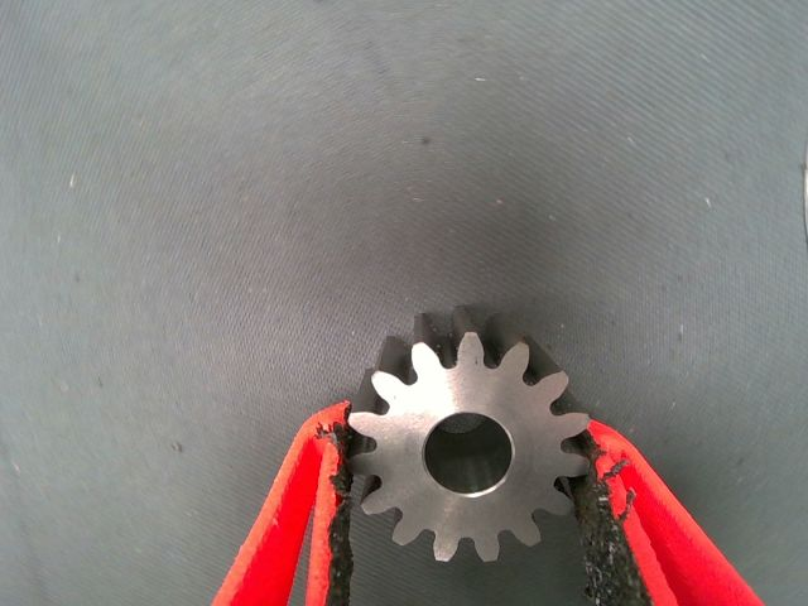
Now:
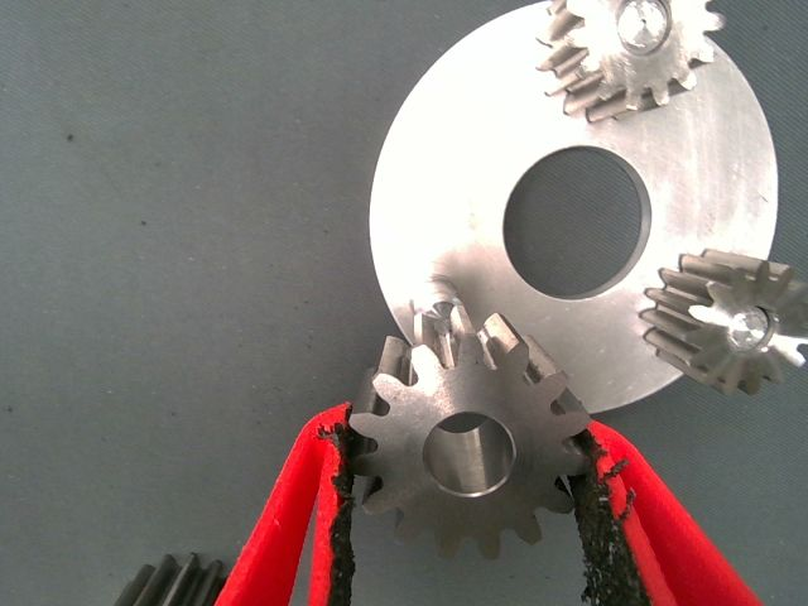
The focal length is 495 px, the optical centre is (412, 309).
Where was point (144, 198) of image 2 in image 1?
[450, 119]
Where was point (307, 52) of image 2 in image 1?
out of view
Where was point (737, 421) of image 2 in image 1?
out of view
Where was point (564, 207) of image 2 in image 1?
out of view
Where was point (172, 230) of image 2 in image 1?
[490, 172]
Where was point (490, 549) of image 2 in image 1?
on the gripper
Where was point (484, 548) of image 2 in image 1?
on the gripper
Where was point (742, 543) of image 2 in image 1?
out of view
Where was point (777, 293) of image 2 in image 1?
out of view
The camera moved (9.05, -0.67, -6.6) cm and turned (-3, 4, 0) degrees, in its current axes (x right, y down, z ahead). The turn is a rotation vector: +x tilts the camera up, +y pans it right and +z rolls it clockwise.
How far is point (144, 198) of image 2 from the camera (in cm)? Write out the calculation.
Match in image 1: (450, 119)
Lens distortion: small
Without the rotation = (450, 119) rotated by (3, -4, 0) degrees = (416, 89)
Disparity in x = 416 − 144 = 272 px
Pixels from centre = 416 − 412 = 4 px
Depth = (focal length × move right − pixels from centre × move ahead) / disparity = (495 × 9.05 − 4 × (-6.6)) / 272 = (4479.75 − (-26.4)) / 272 = 4506.15 / 272 = 16.6 cm
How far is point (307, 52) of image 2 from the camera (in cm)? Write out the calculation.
Match in image 1: out of view, so can't triangulate
Estimated depth ≈ 15.7 cm
